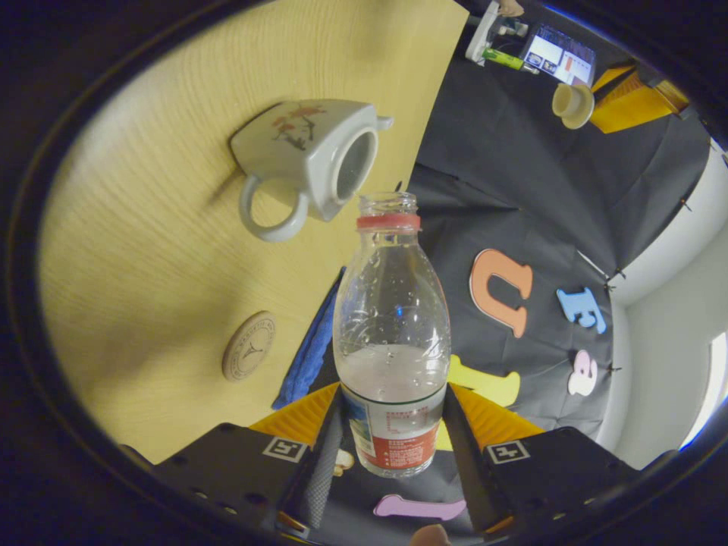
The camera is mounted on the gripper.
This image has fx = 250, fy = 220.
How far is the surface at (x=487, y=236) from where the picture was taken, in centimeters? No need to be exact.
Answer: 87 cm.
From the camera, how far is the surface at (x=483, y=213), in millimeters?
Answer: 934 mm.
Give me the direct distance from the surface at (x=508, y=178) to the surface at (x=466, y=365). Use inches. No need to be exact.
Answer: 33 in.
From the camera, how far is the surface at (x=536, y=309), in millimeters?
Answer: 774 mm.
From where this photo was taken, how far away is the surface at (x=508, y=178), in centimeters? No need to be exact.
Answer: 80 cm.
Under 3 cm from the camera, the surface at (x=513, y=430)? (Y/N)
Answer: N.
